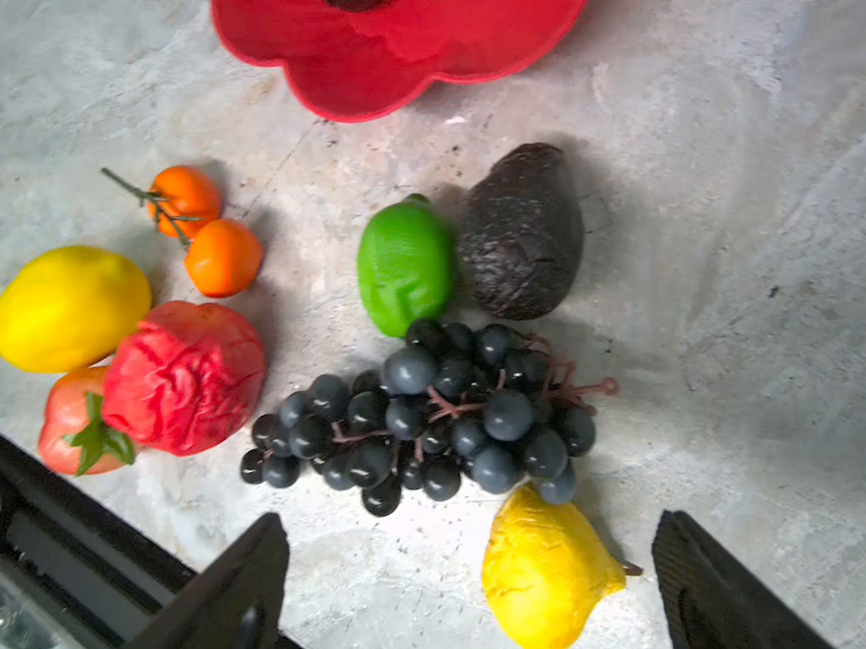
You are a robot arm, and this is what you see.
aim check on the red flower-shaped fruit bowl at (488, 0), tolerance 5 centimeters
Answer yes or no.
No
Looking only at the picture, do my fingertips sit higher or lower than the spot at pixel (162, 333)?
The fingertips are lower in the picture.
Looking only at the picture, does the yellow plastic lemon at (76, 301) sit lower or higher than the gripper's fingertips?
The yellow plastic lemon at (76, 301) is higher in the picture.
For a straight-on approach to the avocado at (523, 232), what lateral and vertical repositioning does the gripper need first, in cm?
Shift 2.3 centimeters to the right and 2.8 centimeters up.
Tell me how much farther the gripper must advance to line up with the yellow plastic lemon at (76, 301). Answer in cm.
Roughly 15.4 centimeters ahead of the tips.
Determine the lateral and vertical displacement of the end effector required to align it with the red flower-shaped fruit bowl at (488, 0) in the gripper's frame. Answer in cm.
The sideways and vertical offset from the gripper's axis to the red flower-shaped fruit bowl at (488, 0) is 1.4 centimeters to the right and 11.4 centimeters up.
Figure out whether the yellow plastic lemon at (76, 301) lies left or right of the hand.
Left!
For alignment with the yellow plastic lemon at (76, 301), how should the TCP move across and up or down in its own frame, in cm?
To line the gripper up with the yellow plastic lemon at (76, 301) in its own frame, it should move 21.8 centimeters to the left and 2.7 centimeters down.
